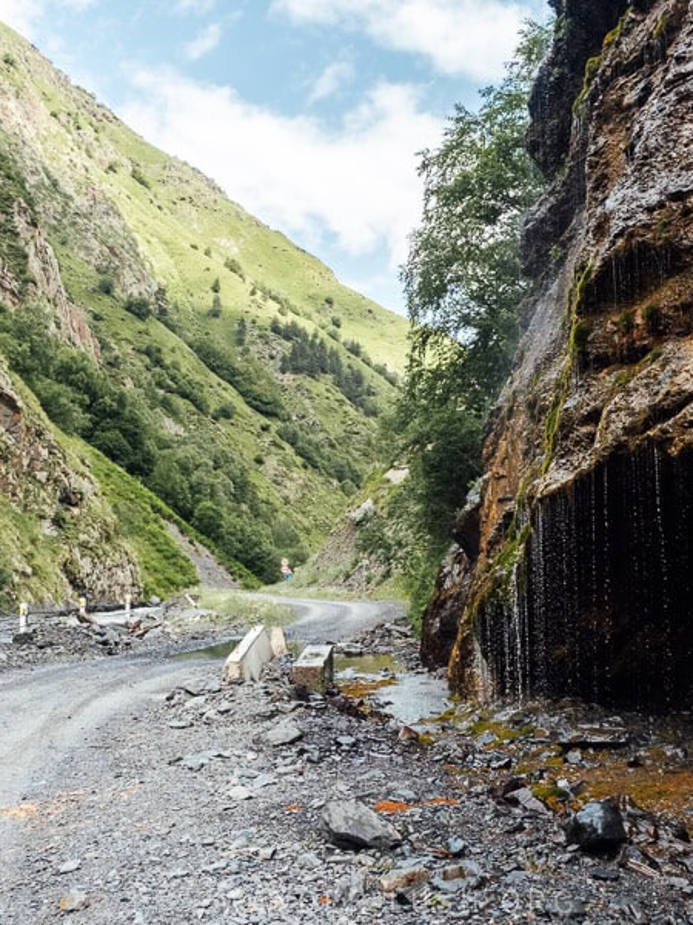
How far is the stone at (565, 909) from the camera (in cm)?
552.7
